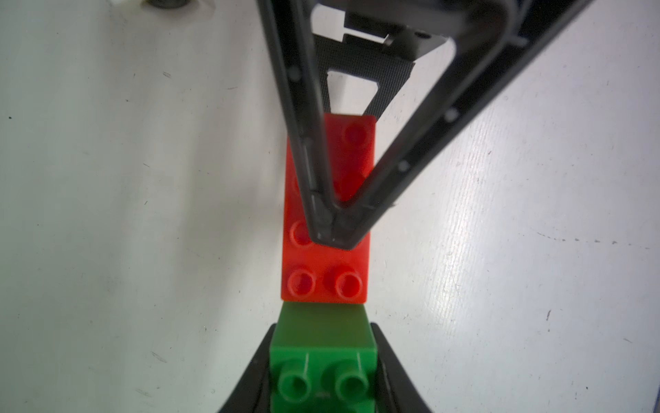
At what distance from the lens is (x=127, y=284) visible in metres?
0.222

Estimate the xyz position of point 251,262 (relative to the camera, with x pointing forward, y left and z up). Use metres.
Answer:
(0.220, 0.071, -0.052)

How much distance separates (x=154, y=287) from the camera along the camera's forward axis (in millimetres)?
222

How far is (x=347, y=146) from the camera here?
0.080m

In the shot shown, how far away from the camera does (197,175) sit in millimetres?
218

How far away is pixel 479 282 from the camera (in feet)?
0.712

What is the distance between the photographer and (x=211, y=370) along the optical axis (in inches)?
8.79

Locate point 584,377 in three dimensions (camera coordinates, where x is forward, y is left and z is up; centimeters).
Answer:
(21.8, -24.4, -15.4)

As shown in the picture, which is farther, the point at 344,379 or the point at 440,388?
the point at 440,388

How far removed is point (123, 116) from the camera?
8.57 inches

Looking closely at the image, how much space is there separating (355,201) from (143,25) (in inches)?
10.90

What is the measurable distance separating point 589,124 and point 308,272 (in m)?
0.294

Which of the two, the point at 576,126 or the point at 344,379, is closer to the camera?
the point at 344,379

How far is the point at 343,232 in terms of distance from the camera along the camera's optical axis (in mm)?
76

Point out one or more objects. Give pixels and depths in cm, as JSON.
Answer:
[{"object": "red brick", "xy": [326, 271], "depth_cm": 8.5}]

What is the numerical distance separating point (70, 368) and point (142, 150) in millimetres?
212

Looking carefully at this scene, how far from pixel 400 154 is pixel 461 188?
7.34 inches
